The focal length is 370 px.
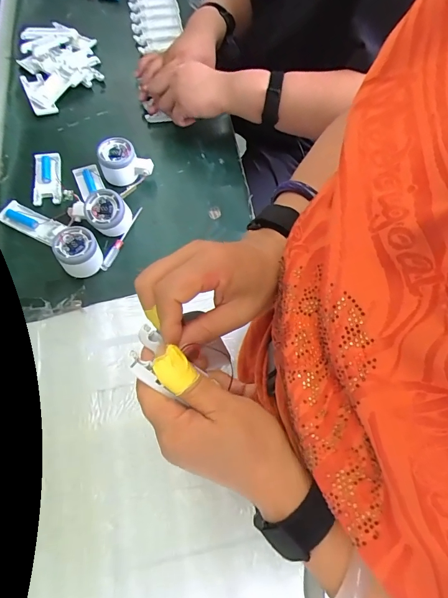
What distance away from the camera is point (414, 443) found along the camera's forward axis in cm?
16.0

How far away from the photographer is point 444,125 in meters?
0.182

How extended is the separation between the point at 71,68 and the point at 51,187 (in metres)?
0.263

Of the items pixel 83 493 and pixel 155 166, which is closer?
pixel 83 493

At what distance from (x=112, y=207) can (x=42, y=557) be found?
0.431 m

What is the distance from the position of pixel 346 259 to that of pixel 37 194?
548 millimetres

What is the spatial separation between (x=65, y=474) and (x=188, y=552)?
163 millimetres

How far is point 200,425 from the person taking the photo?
228 millimetres

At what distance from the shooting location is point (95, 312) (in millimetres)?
504

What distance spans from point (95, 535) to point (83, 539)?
0.013m

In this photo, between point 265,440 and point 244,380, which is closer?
point 265,440

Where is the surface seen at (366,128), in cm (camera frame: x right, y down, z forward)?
(8.1, -9.7, 20.9)

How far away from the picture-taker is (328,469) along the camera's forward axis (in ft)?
0.639

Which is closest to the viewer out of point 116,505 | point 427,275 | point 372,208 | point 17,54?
point 427,275

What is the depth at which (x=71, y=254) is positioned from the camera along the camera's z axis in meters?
0.508

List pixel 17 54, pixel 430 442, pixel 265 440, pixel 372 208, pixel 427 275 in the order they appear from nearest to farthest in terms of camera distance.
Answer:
pixel 430 442 → pixel 427 275 → pixel 372 208 → pixel 265 440 → pixel 17 54

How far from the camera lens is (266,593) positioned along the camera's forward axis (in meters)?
0.392

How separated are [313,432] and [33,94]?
757 millimetres

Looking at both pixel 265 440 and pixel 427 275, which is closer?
pixel 427 275

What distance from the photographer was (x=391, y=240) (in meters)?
0.187

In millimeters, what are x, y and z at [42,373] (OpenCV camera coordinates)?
(-233, 95, 472)

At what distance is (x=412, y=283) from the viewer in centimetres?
18.4

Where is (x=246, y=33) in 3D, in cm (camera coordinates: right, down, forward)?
(4.5, -52.4, 73.0)
